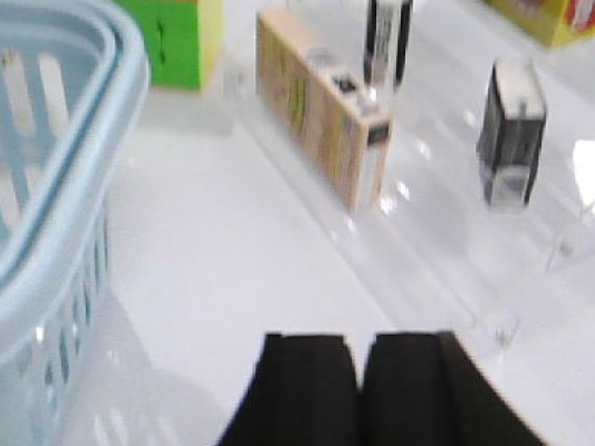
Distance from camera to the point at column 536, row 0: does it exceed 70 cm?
No
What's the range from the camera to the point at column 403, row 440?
9 cm
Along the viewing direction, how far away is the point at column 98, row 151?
29 cm
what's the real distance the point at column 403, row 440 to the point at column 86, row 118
24 cm
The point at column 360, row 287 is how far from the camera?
49 cm
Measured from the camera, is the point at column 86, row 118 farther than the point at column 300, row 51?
No
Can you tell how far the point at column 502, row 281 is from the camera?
50 cm
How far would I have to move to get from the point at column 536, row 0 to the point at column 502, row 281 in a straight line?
18 cm
